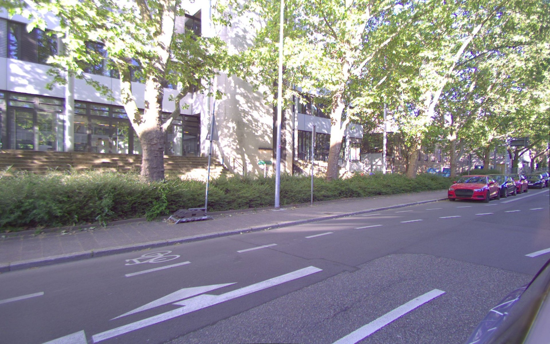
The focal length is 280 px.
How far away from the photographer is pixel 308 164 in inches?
916

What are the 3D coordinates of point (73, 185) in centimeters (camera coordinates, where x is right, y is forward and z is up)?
(-499, 717, -42)

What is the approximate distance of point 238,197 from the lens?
10078 mm

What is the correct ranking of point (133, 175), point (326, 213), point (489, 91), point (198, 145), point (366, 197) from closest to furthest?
point (133, 175)
point (326, 213)
point (366, 197)
point (198, 145)
point (489, 91)

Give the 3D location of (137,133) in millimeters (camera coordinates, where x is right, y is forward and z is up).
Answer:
(-4034, 8563, 1019)

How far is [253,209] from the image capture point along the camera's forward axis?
1005cm

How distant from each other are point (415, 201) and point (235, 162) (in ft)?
36.1

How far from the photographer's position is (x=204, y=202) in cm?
893

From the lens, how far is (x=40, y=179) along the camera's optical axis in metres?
7.21

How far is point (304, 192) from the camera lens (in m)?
12.1

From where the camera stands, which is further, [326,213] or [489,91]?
[489,91]

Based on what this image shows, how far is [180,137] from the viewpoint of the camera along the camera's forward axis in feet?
74.1

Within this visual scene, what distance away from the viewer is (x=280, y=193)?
37.8ft

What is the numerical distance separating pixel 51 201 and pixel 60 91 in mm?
13872

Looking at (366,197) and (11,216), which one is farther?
(366,197)

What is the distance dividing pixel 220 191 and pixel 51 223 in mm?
4625

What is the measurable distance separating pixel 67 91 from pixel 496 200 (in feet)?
73.7

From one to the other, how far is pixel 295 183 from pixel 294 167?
443 inches

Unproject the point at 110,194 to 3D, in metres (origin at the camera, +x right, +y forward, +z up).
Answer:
(-4.07, 7.18, -0.63)

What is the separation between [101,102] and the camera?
725 inches

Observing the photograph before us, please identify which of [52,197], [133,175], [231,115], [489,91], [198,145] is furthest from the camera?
[489,91]

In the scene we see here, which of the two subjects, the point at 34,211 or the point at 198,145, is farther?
the point at 198,145

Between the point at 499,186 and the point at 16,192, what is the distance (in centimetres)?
2085
